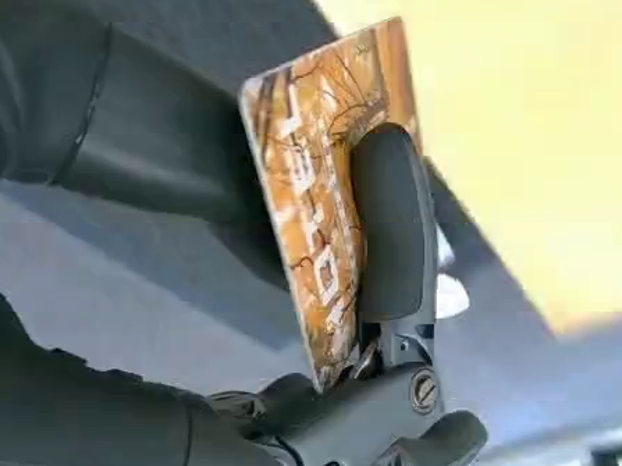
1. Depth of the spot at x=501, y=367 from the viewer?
232 centimetres
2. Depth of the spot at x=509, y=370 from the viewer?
235 centimetres
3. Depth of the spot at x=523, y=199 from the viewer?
41 centimetres
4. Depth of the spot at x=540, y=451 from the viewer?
305 centimetres
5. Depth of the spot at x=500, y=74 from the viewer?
33 centimetres
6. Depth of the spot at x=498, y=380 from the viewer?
242 centimetres
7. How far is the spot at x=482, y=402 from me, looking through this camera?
258 centimetres
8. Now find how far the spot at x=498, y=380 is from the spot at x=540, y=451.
95 centimetres
